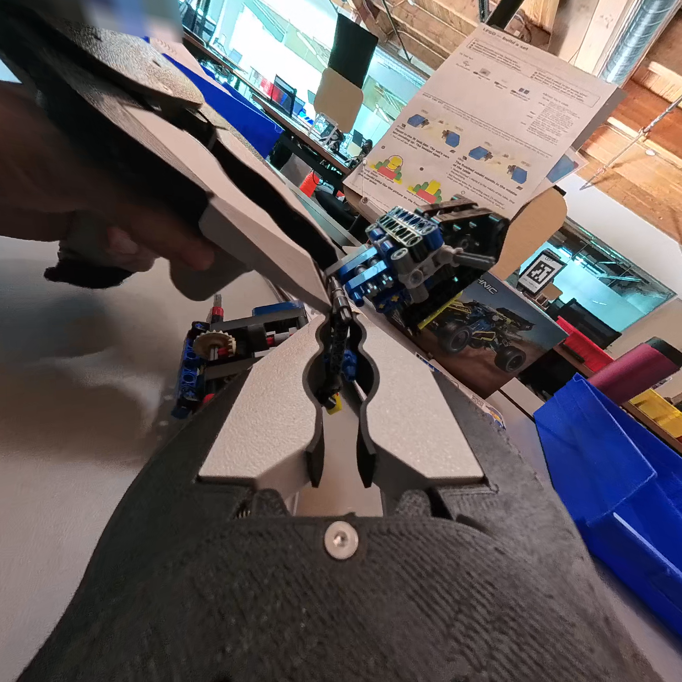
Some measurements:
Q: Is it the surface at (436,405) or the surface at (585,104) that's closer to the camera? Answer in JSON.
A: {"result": "surface at (436,405)"}
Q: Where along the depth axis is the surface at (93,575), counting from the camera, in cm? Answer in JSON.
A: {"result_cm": 4.9}
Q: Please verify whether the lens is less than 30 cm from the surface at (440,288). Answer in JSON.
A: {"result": true}
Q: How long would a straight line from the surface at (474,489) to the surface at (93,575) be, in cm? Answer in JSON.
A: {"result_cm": 7.2}
